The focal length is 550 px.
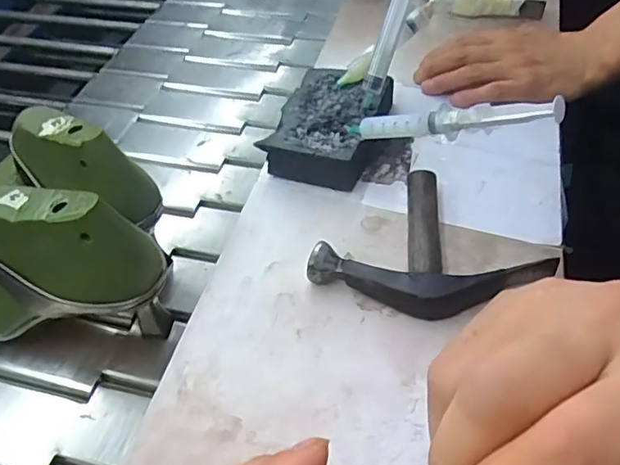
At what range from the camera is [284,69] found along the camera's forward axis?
69.2 cm

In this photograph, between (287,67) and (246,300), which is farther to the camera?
(287,67)

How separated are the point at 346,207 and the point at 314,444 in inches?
10.80

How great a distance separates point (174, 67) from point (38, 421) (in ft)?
1.530

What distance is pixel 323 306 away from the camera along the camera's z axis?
381 mm

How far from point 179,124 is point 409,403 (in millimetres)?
435

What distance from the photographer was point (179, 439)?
32.1cm

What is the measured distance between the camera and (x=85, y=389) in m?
0.413

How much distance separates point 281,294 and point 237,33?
493mm

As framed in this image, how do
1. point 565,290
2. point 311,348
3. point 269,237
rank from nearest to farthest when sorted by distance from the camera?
point 565,290, point 311,348, point 269,237

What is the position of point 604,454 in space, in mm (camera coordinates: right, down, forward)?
(72, 54, 130)

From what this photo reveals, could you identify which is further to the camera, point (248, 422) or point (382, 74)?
point (382, 74)

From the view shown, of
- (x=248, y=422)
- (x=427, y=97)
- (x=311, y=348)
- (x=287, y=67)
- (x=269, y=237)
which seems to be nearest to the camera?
(x=248, y=422)

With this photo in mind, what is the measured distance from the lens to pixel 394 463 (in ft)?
1.005

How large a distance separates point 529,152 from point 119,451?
404 millimetres

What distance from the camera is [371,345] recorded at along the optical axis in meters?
0.361

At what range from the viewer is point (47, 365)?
0.435 m

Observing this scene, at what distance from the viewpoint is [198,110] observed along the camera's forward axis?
25.65 inches

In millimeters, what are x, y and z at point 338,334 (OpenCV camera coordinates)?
(19, 69, 367)

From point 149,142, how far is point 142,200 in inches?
8.24

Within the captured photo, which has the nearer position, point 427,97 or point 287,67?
point 427,97

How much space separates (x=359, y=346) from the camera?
361 mm

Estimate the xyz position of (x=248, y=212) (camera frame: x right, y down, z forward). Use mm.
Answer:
(-49, -16, 445)
